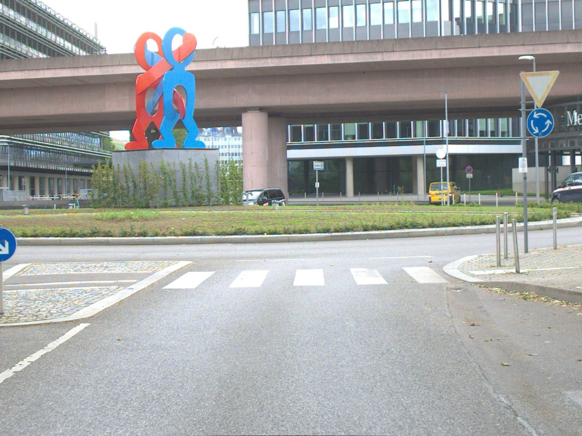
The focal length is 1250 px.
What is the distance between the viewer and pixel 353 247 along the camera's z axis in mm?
32062

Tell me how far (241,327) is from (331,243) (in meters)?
20.1

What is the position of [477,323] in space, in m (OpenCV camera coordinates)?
(2.15, 1.21, 14.36)

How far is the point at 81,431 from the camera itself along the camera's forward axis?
7976 millimetres

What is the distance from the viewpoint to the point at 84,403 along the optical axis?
352 inches

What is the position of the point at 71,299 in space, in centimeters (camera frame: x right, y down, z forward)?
(-302, 112, 1708)

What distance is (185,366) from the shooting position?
35.3 ft

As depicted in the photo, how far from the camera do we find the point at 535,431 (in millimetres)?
7992

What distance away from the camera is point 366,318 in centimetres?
1468

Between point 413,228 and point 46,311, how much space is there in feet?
76.2

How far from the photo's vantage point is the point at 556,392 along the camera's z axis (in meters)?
9.52

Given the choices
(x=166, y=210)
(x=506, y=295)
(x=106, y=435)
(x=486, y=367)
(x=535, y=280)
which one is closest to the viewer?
(x=106, y=435)

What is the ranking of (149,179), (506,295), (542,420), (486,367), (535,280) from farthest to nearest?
1. (149,179)
2. (535,280)
3. (506,295)
4. (486,367)
5. (542,420)

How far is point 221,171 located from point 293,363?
133 feet

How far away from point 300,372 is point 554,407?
94.6 inches

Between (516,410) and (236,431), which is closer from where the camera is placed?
(236,431)

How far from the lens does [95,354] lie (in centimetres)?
1156

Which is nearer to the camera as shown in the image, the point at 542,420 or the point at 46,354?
the point at 542,420

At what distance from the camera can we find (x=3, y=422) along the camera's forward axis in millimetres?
8191

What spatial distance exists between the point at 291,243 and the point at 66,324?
2023 cm

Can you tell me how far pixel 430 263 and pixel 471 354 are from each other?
14237 millimetres

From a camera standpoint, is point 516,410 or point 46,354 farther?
point 46,354

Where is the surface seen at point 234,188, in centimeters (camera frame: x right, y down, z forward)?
(-234, -121, 5199)
